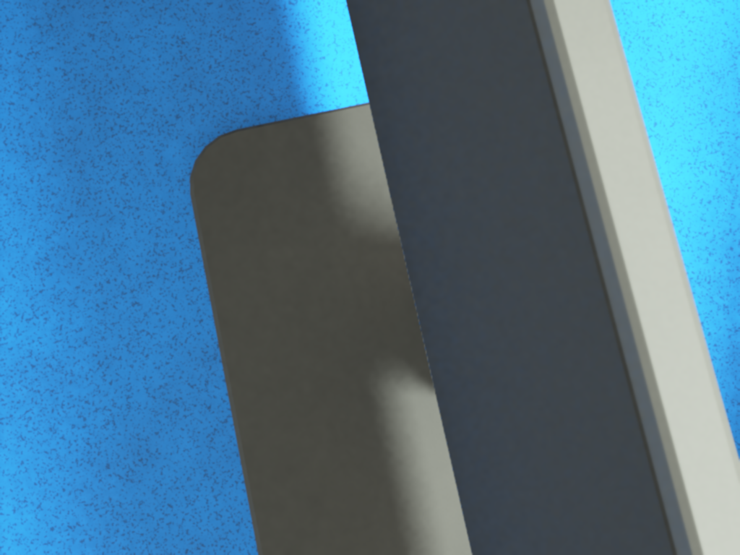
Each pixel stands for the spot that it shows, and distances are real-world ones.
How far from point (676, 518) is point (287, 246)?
0.450 meters

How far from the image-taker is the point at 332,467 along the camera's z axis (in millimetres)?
579

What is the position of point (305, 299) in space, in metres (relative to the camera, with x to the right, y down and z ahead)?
(-0.028, 0.009, 0.598)

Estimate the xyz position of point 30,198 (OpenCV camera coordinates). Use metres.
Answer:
(-0.151, -0.035, 0.622)

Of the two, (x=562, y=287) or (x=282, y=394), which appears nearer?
(x=562, y=287)

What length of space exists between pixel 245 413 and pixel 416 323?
0.082 m

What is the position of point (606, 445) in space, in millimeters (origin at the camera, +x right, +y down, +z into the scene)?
(33, 23, 192)

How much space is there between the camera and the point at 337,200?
60.9cm

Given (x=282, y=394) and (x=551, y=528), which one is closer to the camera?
(x=551, y=528)

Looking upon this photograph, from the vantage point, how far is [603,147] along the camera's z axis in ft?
0.551

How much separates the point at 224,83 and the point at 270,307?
4.34 inches

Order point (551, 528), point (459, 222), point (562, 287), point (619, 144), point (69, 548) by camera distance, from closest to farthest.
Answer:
point (619, 144)
point (562, 287)
point (551, 528)
point (459, 222)
point (69, 548)

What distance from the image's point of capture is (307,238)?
60.5 centimetres

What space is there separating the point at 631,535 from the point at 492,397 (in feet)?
0.447

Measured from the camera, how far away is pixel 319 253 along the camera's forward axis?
603 millimetres

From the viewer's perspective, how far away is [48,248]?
2.020 ft

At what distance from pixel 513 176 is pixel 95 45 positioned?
451 mm

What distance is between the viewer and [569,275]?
194 mm

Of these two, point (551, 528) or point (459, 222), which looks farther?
point (459, 222)

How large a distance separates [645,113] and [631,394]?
1.560ft

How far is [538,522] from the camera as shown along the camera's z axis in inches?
11.31

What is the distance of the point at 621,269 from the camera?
0.165m

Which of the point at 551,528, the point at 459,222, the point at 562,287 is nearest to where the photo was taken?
the point at 562,287
